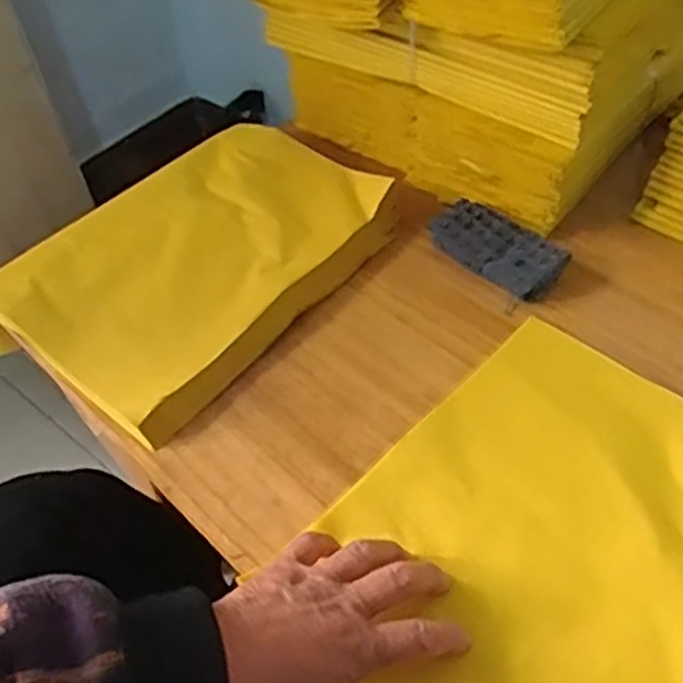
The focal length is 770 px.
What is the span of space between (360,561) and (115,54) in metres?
1.139

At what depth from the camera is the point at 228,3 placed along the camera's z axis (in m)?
1.307

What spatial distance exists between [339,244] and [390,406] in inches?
5.94

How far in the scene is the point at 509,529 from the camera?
1.575 feet

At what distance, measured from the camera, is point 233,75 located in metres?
1.395

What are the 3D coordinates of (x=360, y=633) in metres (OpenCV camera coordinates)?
(0.010, 0.147, 0.398)

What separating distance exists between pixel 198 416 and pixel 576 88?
357 mm

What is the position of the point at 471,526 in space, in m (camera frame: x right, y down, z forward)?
(0.080, 0.113, 0.481)

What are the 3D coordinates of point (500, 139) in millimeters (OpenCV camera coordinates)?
(126, -160, 600)

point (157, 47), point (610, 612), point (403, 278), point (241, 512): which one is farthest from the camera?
point (157, 47)

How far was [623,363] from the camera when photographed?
0.549 meters

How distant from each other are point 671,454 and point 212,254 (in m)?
0.364

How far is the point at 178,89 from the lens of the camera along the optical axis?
137.6 cm

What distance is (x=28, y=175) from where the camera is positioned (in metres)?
1.141

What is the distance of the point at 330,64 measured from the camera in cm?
62.9

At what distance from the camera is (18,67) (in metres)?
1.047

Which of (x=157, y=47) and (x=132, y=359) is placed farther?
(x=157, y=47)

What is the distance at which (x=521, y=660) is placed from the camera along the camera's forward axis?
1.407 feet

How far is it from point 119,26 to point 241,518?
3.538 feet

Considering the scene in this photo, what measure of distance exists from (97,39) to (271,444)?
1.020 metres

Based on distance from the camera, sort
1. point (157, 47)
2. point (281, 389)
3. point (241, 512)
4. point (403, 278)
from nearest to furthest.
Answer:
1. point (241, 512)
2. point (281, 389)
3. point (403, 278)
4. point (157, 47)

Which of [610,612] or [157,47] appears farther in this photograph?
[157,47]

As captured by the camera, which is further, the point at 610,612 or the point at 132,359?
the point at 132,359
